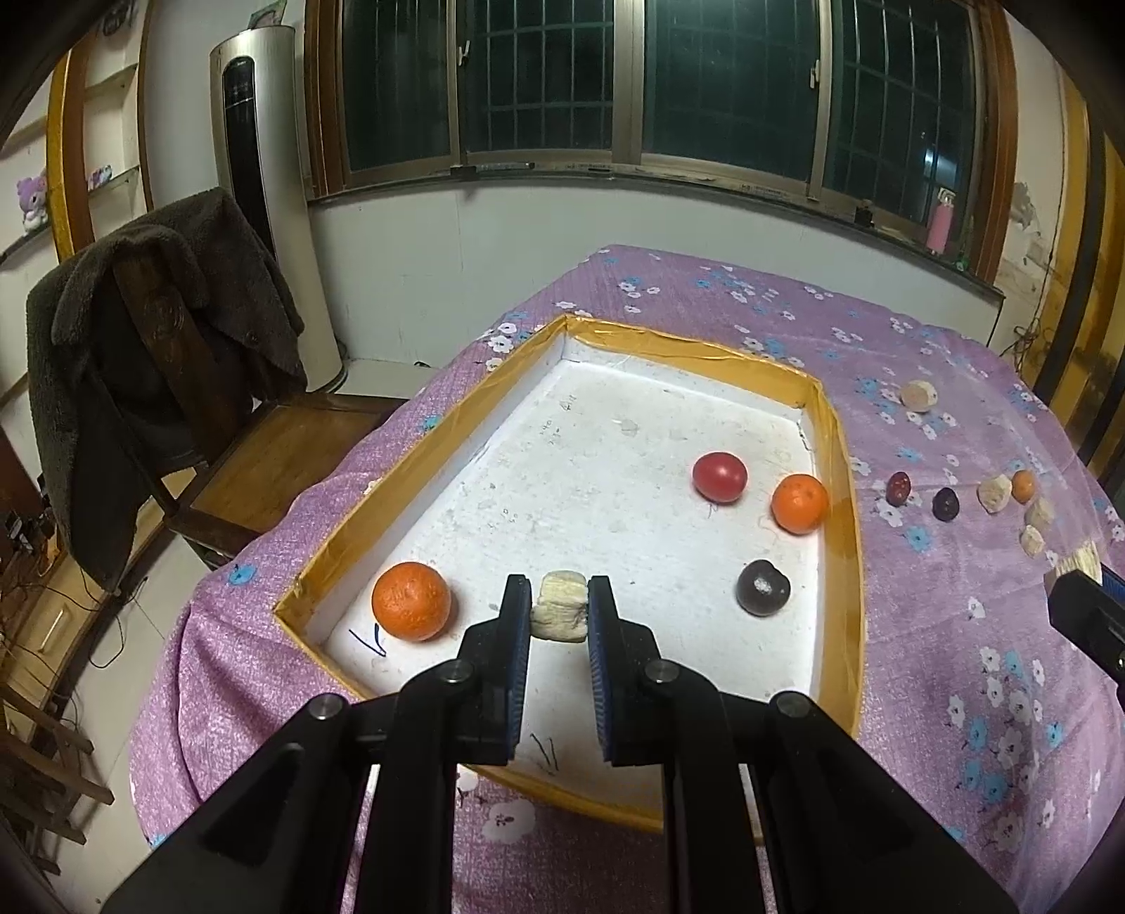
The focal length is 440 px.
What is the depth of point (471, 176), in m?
1.157
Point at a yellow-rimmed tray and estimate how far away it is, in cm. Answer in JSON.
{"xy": [841, 493], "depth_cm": 20.6}
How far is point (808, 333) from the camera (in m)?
0.442
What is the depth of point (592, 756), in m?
0.141
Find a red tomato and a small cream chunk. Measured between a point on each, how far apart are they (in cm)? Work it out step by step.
Red tomato: pixel (718, 477), depth ≈ 22.8 cm
Small cream chunk: pixel (560, 623), depth ≈ 11.8 cm
Difference across the image ≈ 9.7 cm
Depth difference = 22.8 - 11.8 = 11.0 cm
Straight-line distance = √(difference across the image² + depth difference²) = √(9.7² + 11.0²) = 14.7 cm
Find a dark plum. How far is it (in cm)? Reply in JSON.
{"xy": [763, 588], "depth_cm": 17.9}
